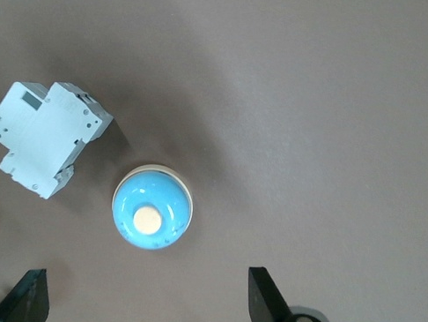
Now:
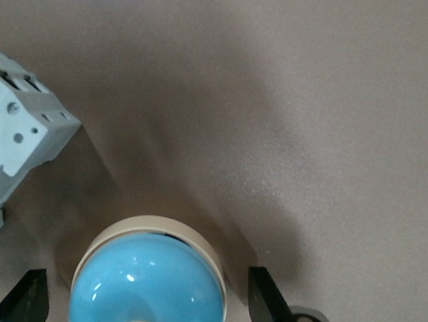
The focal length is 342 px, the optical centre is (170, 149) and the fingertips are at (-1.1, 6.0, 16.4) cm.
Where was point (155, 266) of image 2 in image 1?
[155, 186]
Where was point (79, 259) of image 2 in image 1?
[116, 186]
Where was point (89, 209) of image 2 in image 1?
[119, 163]
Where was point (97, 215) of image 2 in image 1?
[123, 166]
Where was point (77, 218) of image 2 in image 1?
[112, 168]
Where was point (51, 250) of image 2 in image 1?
[99, 185]
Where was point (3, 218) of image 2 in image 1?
[73, 169]
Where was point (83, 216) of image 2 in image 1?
[115, 167]
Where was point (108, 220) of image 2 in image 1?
[130, 167]
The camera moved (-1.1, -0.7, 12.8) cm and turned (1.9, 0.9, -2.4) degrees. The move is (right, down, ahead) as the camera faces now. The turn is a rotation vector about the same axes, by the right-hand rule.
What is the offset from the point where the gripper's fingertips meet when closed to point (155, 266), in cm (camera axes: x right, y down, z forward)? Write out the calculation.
Match in image 1: (155, 186)
Lens distortion: small
Without the rotation = (155, 186) rotated by (-1.9, -0.9, 2.4) degrees = (148, 197)
Parallax in y = 197 - 266 = -69 px
Pixels from centre = 197 - 149 = 48 px
Depth = (focal length * move down - pixels from centre * move ahead) / parallax = (342 * (-0.7) - 48 * 12.8) / (-69) = (-239.4 - 614.4) / (-69) = -853.8 / (-69) = 12.4 cm
Right of the camera = (x - centre x) * depth / focal length = (155 - 170) * 12.4 / 342 = -0.5 cm
Down from the camera = (y - centre y) * depth / focal length = (266 - 149) * 12.4 / 342 = 4.2 cm
From the fingertips = (right, down, depth) - fingertips = (-0.5, 4.2, 12.4) - (-1.1, 6.0, 16.4) = (0.6, -1.8, -4.0) cm
Would closing now pinch that exact spot? no
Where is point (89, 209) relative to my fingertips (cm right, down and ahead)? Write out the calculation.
Match in image 1: (119, 163)
Lens distortion: small
Without the rotation = (119, 163) rotated by (-1.9, -0.9, 2.4) degrees = (113, 172)
Parallax in y = 172 - 209 = -37 px
Pixels from centre = 172 - 149 = 23 px
Depth = (focal length * move down - pixels from centre * move ahead) / parallax = (342 * (-0.7) - 23 * 12.8) / (-37) = (-239.4 - 294.4) / (-37) = -533.8 / (-37) = 14.4 cm
Right of the camera = (x - centre x) * depth / focal length = (89 - 170) * 14.4 / 342 = -3.4 cm
Down from the camera = (y - centre y) * depth / focal length = (209 - 149) * 14.4 / 342 = 2.5 cm
From the fingertips = (right, down, depth) - fingertips = (-3.4, 2.5, 14.4) - (-1.1, 6.0, 16.4) = (-2.3, -3.5, -2.0) cm
Would closing now pinch that exact spot? no
